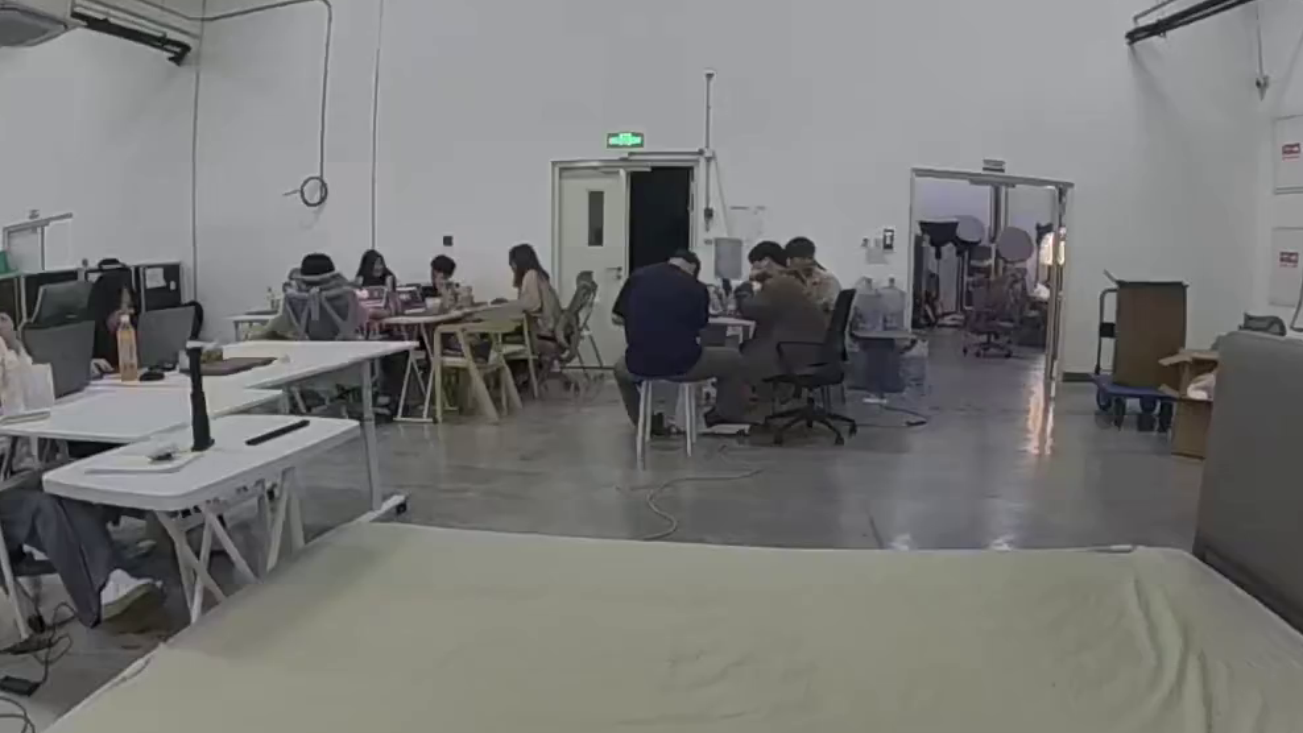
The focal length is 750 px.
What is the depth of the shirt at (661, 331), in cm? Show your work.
Physical span ≈ 62.9 cm
Endpoints: (661, 263), (661, 377)
Span in the image = 377 − 263 = 114 px
Depth = focal length × physical span / span in the image = 750 × 62.9 / 114 = 413.8 cm
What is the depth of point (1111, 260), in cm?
706.5
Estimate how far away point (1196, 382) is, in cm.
437.3
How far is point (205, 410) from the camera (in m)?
1.283
